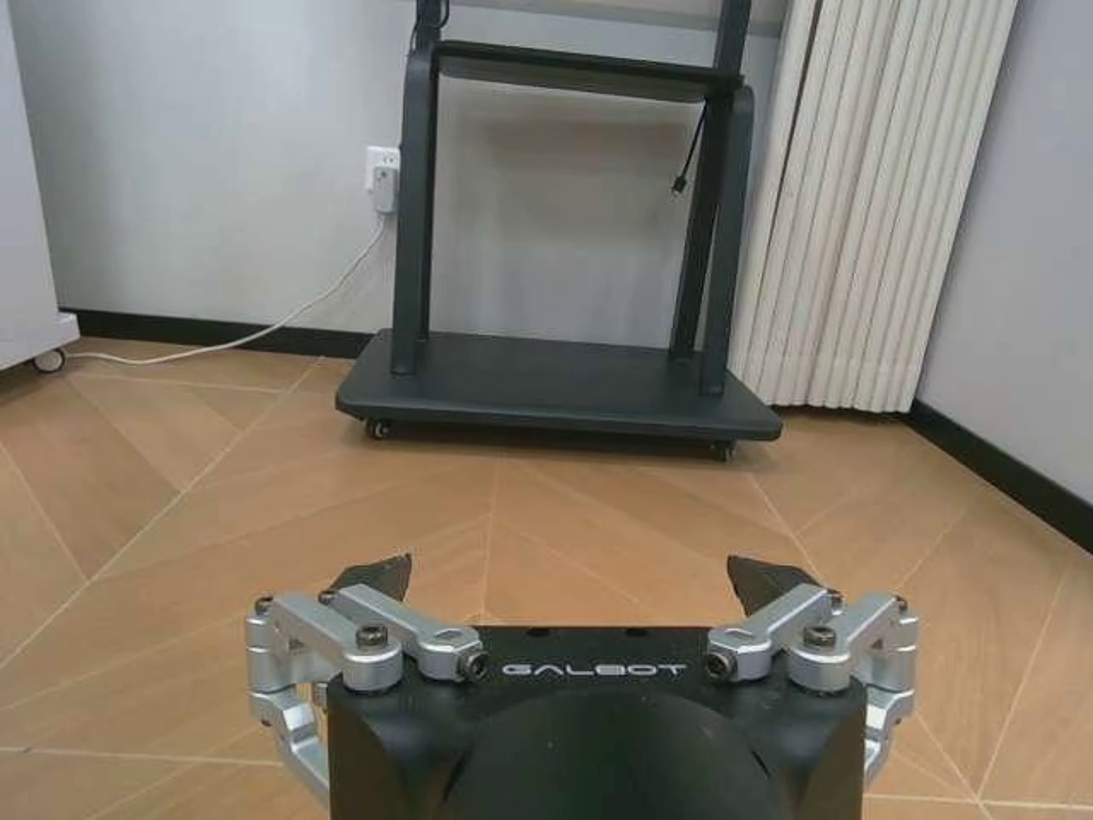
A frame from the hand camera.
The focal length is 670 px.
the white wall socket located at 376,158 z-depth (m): 1.298
